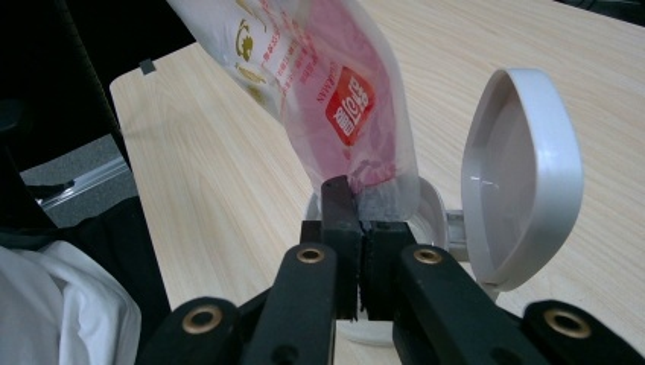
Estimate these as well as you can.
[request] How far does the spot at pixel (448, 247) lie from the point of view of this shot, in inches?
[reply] about 6.3 inches
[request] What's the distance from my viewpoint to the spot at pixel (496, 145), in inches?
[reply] about 5.8 inches
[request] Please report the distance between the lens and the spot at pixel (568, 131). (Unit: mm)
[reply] about 94 millimetres
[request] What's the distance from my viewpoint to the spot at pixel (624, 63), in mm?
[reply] about 360 millimetres
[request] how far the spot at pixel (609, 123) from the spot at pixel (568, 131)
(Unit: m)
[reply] about 0.303 metres
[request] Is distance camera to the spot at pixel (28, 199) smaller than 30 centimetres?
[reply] no
